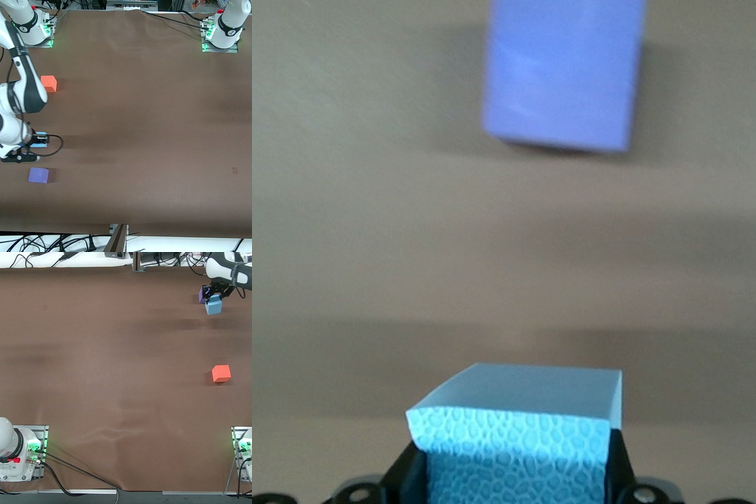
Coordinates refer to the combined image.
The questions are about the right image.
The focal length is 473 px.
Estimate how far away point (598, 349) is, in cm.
28.6
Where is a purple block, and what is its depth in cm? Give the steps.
Location: (565, 66)
Opposite edges: (485, 59), (638, 73)
Span in the image = sqrt((638 - 485)^2 + (73 - 59)^2) = 154 px
Actual span: about 6.4 cm
Depth = focal length * actual span / span in the image = 473 * 6.4 / 154 = 19.7 cm
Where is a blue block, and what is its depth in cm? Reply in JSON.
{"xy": [525, 468], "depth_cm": 13.6}
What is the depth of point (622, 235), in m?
0.270
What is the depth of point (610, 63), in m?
0.194
